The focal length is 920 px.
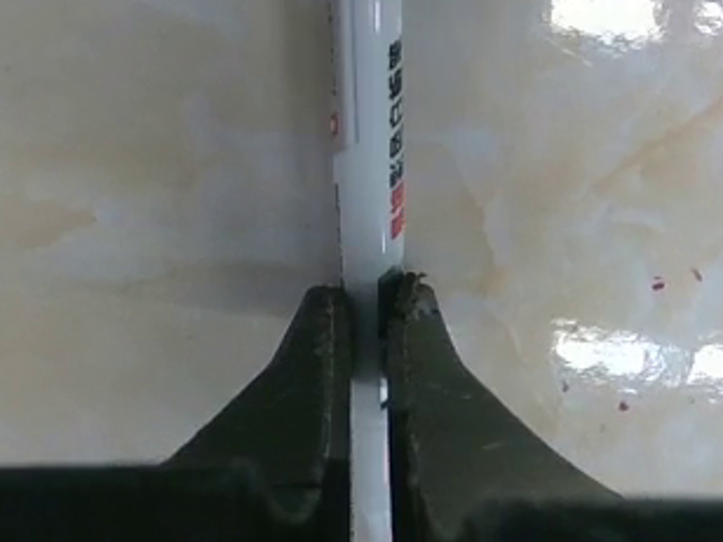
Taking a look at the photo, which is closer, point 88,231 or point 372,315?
point 372,315

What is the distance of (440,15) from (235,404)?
6.6 centimetres

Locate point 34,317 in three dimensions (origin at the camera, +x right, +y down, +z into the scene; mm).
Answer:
(-56, 8, 158)

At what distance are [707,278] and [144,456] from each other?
103 millimetres

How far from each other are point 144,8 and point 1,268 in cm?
5.2

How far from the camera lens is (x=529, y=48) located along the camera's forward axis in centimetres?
13.2

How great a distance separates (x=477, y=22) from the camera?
0.131 meters

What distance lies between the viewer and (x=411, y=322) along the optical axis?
12.4 cm

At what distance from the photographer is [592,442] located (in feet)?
0.533

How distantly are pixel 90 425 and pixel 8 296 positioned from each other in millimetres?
28

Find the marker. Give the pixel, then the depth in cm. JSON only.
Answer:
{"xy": [362, 71], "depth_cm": 12.4}

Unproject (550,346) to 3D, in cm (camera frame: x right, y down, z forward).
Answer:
(3.2, 1.2, 15.5)

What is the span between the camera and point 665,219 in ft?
0.470

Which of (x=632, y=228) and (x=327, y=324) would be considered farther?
(x=632, y=228)

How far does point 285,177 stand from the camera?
0.472 feet

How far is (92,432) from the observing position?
0.168 metres

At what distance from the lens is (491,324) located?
6.04 inches
